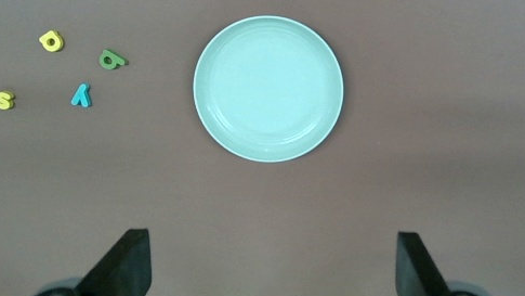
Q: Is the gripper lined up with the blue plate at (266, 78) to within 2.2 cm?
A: No
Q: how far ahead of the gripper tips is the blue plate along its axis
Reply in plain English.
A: The remaining forward travel before the fingers are even with the blue plate is 41.4 cm.
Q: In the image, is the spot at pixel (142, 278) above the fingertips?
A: No.
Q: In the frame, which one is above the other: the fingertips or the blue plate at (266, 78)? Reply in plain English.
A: The blue plate at (266, 78) appears above the fingertips in the frame.
